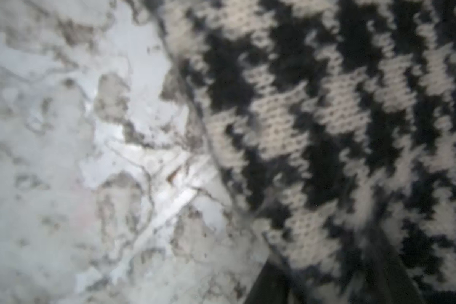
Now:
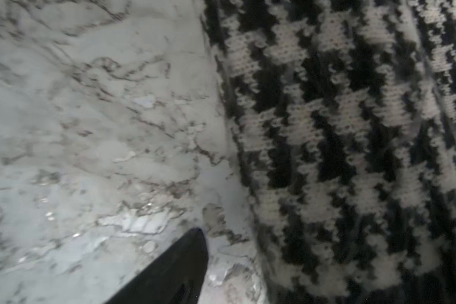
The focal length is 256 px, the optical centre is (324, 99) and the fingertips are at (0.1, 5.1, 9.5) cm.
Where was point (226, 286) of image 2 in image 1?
[101, 195]
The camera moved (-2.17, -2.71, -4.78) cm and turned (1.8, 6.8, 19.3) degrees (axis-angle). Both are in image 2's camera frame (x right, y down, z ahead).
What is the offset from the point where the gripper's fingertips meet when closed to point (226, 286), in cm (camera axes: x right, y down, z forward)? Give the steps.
In image 1: (101, 195)
Lens distortion: small
With the camera's turn undone = (101, 195) rotated by (-1.8, -6.8, -19.3) degrees = (91, 299)
Disparity in x = 91 - 226 = -135 px
Pixels from centre = 91 - 324 = -233 px
Depth = (focal length * move right - pixels from centre * move ahead) / disparity = (256 * (-2.17) - (-233) * (-4.78)) / (-135) = (-555.52 - 1113.74) / (-135) = -1669.26 / (-135) = 12.4 cm
Right of the camera ≈ -4.8 cm
Down from the camera ≈ 8.5 cm
Offset = (right, down, depth) - fingertips = (-4.8, 8.5, 12.4) - (0.1, 5.1, 9.5) = (-4.9, 3.4, 2.9) cm
Between the fingers? no
